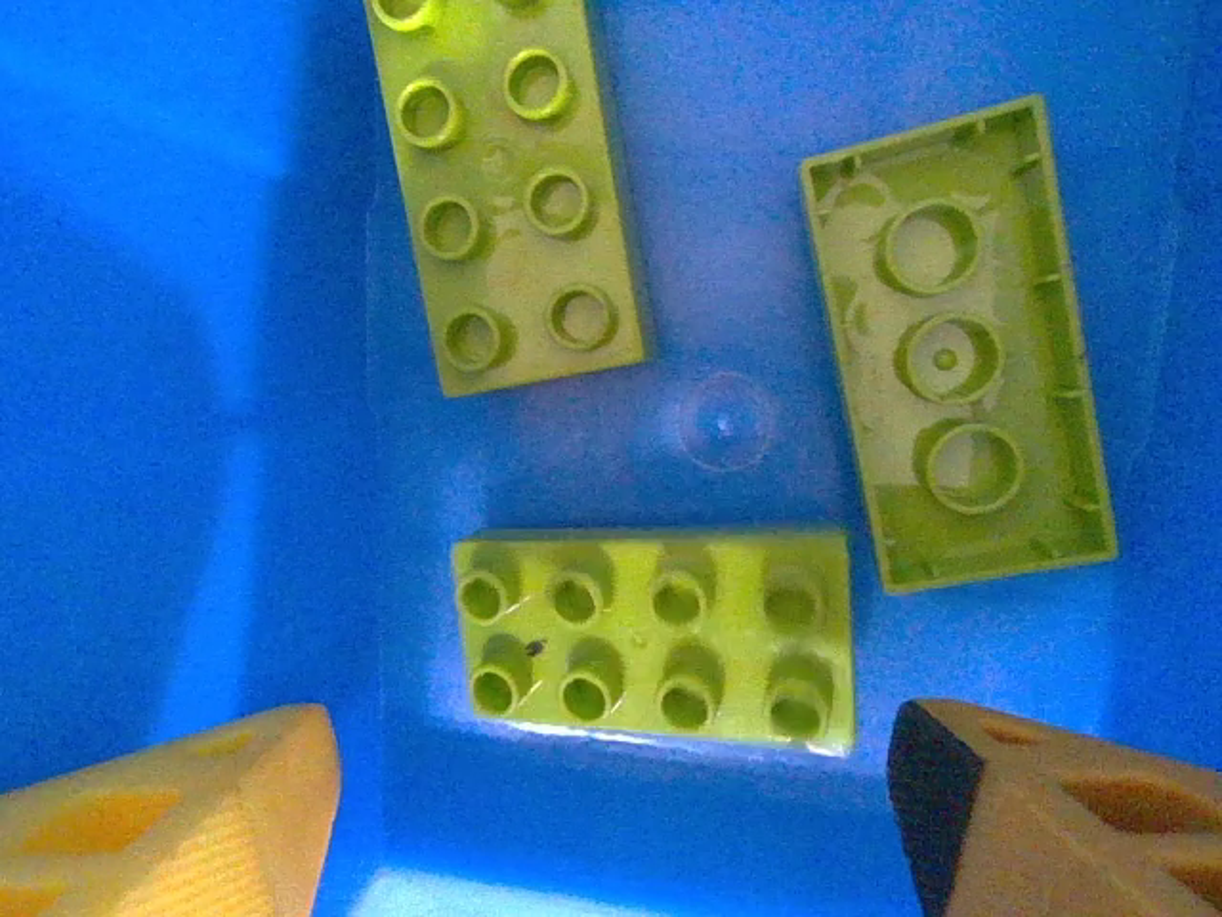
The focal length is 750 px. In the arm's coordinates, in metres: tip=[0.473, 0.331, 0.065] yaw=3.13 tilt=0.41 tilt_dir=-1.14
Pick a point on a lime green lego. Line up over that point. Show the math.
Lime green lego: at (936, 220)
Spot straight below the gripper: (642, 670)
Gap right in the image ≈ 0.042 m
Gap up in the image ≈ 0.066 m
Image right, in the arm's axes = (cos(yaw), sin(yaw)) = (cos(3.13), sin(3.13)) = (-1.000, 0.012)
Image up, in the arm's axes = (-sin(yaw), cos(yaw)) = (-0.012, -1.000)
Move = gap right × image right + gap up × image up = 0.042 × (-1.000, 0.012) + 0.066 × (-0.012, -1.000) = (-0.043, -0.065) m
Target = tip + move = (0.473, 0.331) + (-0.043, -0.065) = (0.430, 0.266) m
Distance to move = √((-0.043)² + (-0.065)²) = 0.078 m
Already lined up (within 0.02 m)? 0.078 ≥ 0.02, so no
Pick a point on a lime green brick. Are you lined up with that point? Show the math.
Lime green brick: at (694, 635)
Spot straight below the gripper: (642, 670)
Gap right in the image ≈ 0.008 m
Gap up in the image ≈ 0.006 m
Image right, in the arm's axes = (cos(yaw), sin(yaw)) = (cos(3.13), sin(3.13)) = (-1.000, 0.012)
Image up, in the arm's axes = (-sin(yaw), cos(yaw)) = (-0.012, -1.000)
Move = gap right × image right + gap up × image up = 0.008 × (-1.000, 0.012) + 0.006 × (-0.012, -1.000) = (-0.008, -0.006) m
Target = tip + move = (0.473, 0.331) + (-0.008, -0.006) = (0.465, 0.325) m
Distance to move = √((-0.008)² + (-0.006)²) = 0.010 m
Lined up (within 0.02 m)? 0.010 < 0.02, so yes
